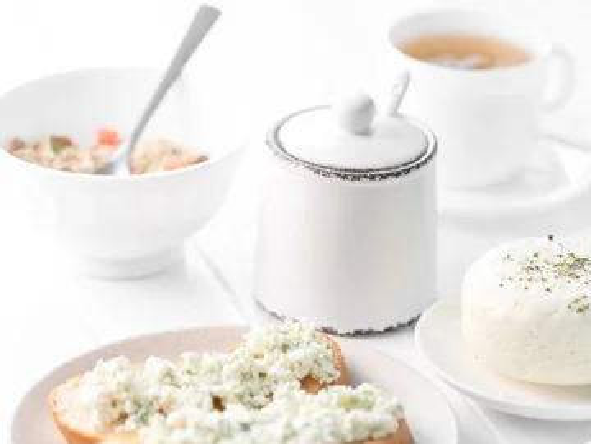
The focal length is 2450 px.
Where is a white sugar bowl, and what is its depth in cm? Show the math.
Pixel: (348, 219)
Opposite edges: (343, 334), (353, 96)
Size in the image = √((353 − 343)² + (334 − 96)²) = 238 px
True size ≈ 11.8 cm
Distance = focal length × true size ÷ size in the image = 2450 × 11.8 ÷ 238 = 121.5 cm
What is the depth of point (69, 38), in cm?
161.9
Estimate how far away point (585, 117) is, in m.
1.510
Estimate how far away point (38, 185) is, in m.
1.224
